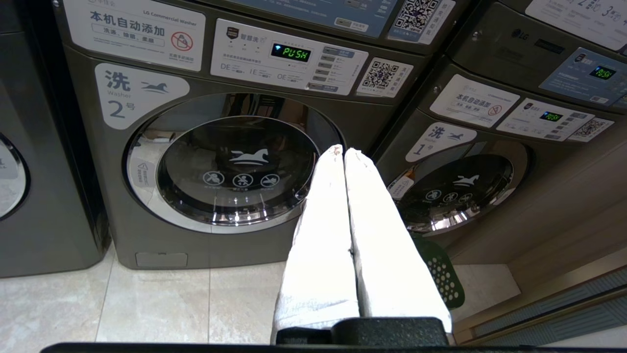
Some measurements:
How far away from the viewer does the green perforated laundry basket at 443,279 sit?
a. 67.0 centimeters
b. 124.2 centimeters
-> b
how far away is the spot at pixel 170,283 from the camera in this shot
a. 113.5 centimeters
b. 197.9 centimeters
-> a
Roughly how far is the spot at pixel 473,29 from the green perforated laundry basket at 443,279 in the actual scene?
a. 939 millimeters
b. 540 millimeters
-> a
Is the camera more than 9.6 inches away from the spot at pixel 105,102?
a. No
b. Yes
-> b
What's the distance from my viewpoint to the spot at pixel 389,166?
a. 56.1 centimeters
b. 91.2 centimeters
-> b
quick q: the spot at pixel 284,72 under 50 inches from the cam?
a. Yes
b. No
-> a
